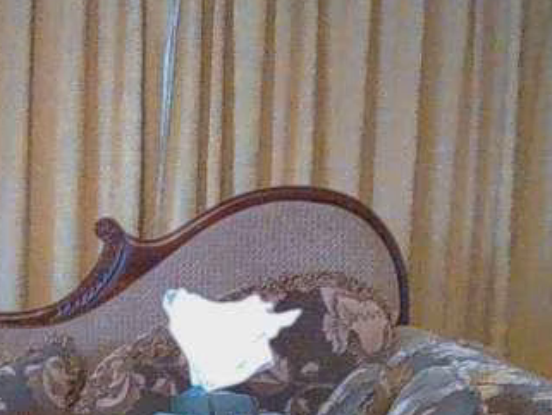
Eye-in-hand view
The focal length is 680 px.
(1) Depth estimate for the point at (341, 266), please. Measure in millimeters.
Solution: Roughly 1757 millimeters.
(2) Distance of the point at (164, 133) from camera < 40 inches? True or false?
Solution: False.
